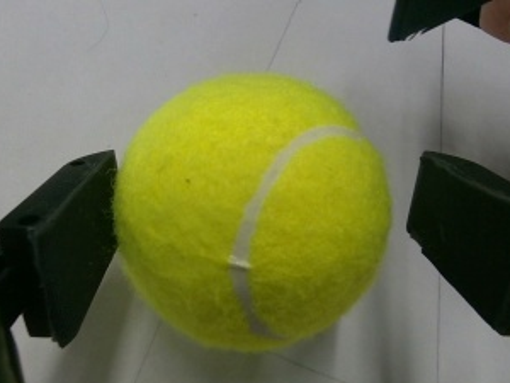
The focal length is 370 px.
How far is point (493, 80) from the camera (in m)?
0.229
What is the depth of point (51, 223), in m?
0.064
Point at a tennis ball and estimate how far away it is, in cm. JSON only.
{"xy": [252, 201], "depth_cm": 6.2}
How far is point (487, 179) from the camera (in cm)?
6.5
